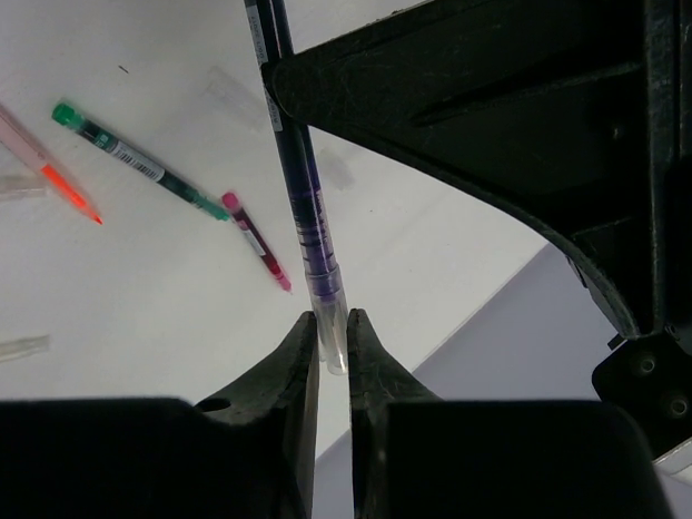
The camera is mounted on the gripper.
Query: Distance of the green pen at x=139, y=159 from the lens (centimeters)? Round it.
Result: Approximately 24 cm.
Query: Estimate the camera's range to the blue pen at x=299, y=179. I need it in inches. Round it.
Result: Maybe 5 in.
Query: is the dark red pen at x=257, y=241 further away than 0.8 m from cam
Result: nope
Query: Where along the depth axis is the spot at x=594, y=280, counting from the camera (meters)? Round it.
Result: It's about 0.11 m away.
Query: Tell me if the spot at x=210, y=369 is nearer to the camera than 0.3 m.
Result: nope
